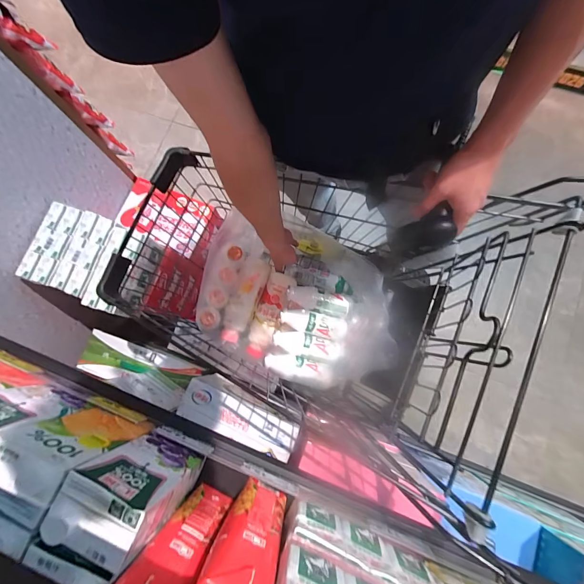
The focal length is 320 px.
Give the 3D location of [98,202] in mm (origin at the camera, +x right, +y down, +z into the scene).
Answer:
(-553, -256, 902)

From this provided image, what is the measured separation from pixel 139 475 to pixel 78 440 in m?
0.089

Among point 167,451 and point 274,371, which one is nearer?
point 167,451

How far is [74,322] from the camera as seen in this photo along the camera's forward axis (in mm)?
987

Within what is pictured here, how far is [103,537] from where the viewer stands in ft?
0.991

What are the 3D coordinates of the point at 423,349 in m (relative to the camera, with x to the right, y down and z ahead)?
(0.232, 0.102, 0.555)

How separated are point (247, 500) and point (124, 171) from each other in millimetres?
946

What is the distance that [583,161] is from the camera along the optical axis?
146.1 cm

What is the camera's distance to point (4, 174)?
641mm

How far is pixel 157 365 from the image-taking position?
2.883ft

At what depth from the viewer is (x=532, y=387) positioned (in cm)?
122.0

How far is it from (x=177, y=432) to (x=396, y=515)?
35.5 cm

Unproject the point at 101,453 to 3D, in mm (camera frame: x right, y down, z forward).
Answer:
(-224, 190, 371)

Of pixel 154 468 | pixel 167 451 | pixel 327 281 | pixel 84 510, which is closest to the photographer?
pixel 84 510

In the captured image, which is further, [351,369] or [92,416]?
[351,369]

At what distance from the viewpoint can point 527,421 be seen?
1.173 m

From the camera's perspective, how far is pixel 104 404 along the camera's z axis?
494 millimetres

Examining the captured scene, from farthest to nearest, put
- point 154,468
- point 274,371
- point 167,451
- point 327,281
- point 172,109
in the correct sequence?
point 172,109
point 327,281
point 274,371
point 167,451
point 154,468

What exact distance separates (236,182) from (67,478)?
38.4 cm

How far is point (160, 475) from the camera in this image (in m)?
0.378

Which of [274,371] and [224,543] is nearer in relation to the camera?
[224,543]

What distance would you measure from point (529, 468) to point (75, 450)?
1.382 meters

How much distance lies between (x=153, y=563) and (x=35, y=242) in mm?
747
